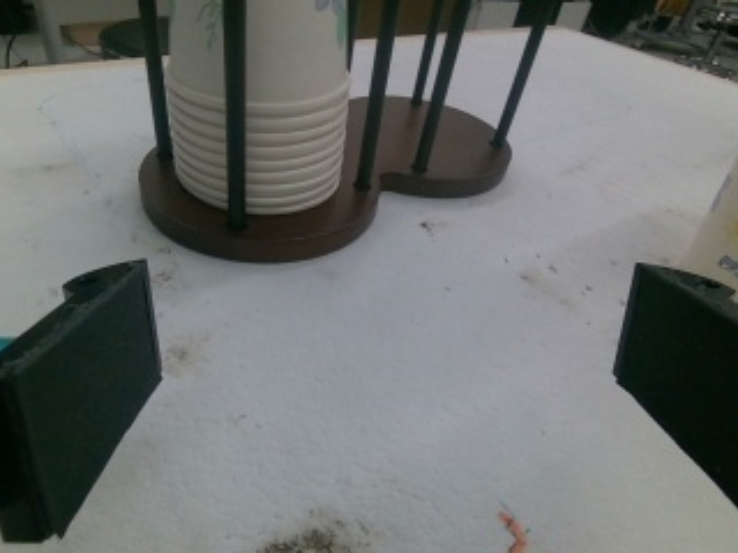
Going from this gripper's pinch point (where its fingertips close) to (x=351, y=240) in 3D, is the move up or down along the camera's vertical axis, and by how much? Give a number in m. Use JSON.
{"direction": "up", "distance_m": 0.022}

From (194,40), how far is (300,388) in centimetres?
12.0

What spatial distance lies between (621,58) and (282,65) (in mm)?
522

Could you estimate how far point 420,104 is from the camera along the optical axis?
0.318 m

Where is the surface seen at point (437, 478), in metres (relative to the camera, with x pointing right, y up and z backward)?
(0.018, -0.054, -0.135)

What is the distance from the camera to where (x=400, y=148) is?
0.872 ft

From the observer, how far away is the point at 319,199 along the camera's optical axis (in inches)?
8.28

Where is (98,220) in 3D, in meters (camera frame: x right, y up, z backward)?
(-0.111, 0.023, -0.198)

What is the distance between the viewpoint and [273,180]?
0.621 ft

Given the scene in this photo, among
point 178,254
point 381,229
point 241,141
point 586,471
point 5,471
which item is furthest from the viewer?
point 381,229

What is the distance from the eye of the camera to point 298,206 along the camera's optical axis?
203 millimetres

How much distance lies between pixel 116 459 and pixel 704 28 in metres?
4.371

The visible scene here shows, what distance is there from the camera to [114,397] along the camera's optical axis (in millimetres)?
77

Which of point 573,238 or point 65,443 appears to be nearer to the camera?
point 65,443

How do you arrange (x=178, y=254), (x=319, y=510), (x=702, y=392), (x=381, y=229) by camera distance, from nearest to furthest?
(x=702, y=392) < (x=319, y=510) < (x=178, y=254) < (x=381, y=229)

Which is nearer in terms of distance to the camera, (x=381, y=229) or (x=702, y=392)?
(x=702, y=392)

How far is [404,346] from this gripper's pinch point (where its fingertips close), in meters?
0.060

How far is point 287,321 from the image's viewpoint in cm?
17.1

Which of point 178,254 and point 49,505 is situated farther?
point 178,254

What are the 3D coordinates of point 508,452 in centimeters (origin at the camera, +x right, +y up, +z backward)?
(4.0, -5.0, -14.5)

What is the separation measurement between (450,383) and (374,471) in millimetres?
41

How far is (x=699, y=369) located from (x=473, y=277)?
129mm

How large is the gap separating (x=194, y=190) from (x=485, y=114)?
23.4 cm

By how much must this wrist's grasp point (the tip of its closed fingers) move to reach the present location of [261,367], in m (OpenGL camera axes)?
(-0.037, -0.021, -0.040)

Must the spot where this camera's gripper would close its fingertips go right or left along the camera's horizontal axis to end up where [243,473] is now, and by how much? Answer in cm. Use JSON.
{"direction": "left", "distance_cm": 3.6}

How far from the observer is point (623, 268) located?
0.755 feet

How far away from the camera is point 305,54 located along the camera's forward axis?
168 millimetres
